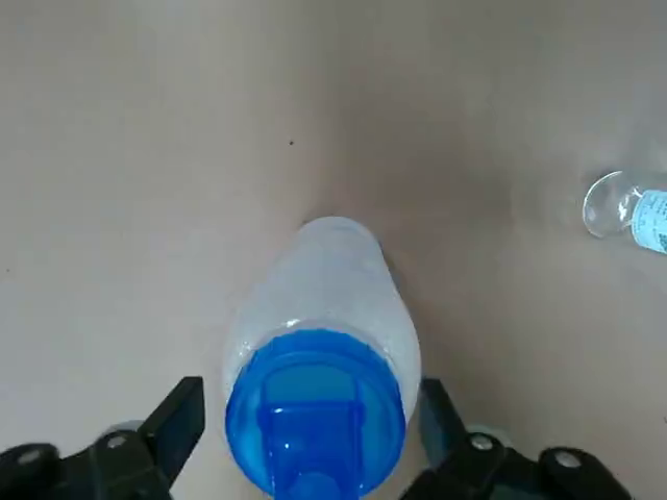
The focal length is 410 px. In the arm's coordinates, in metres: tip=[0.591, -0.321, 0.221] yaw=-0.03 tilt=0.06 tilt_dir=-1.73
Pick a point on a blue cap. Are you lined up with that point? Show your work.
Blue cap: at (313, 410)
Spot straight below the gripper: (313, 386)
Error right in the picture ≈ 0.003 m
Error up in the picture ≈ 0.010 m, after correcting for the viewing angle (in raw pixels, the point is below the landing spot)
Picture right, in the arm's axes = (cos(yaw), sin(yaw)) = (cos(-0.03), sin(-0.03)) = (1.000, -0.030)
Picture up, in the arm's axes = (-sin(yaw), cos(yaw)) = (0.030, 1.000)
Move = error right × picture right + error up × picture up = 0.003 × (1.000, -0.030) + 0.010 × (0.030, 1.000) = (0.003, 0.010) m
New position = tip + move = (0.591, -0.321) + (0.003, 0.010) = (0.594, -0.311) m
Length of the move = √(0.003² + 0.010²) = 0.010 m
Lined up (within 0.02 m)? 0.010 < 0.02, so yes
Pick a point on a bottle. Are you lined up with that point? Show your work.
Bottle: at (325, 297)
Spot straight below the gripper: (313, 386)
Error right in the picture ≈ 0.005 m
Error up in the picture ≈ 0.032 m
Picture right, in the arm's axes = (cos(yaw), sin(yaw)) = (cos(-0.03), sin(-0.03)) = (1.000, -0.030)
Picture up, in the arm's axes = (-sin(yaw), cos(yaw)) = (0.030, 1.000)
Move = error right × picture right + error up × picture up = 0.005 × (1.000, -0.030) + 0.032 × (0.030, 1.000) = (0.006, 0.032) m
New position = tip + move = (0.591, -0.321) + (0.006, 0.032) = (0.597, -0.289) m
Length of the move = √(0.006² + 0.032²) = 0.033 m
Lined up (within 0.02 m)? 0.033 ≥ 0.02, so no
